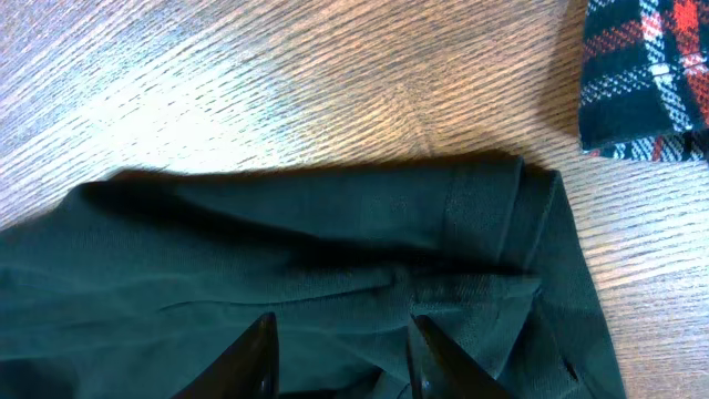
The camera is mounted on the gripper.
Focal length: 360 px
Comparing how far pixel (x=558, y=277) and pixel (x=459, y=42) are from the camera, the nearer is pixel (x=459, y=42).
The distance separating pixel (x=266, y=156) and pixel (x=558, y=277) is roughly 12.1 centimetres.
Along the camera's viewing axis, pixel (x=627, y=71) is 9.1 centimetres out.
Of the pair pixel (x=377, y=79) and pixel (x=266, y=156), the one farther out is pixel (x=266, y=156).
The depth of pixel (x=623, y=323) is 14.0 centimetres.
The camera's distance to pixel (x=566, y=173) comes out to 12.1 centimetres.
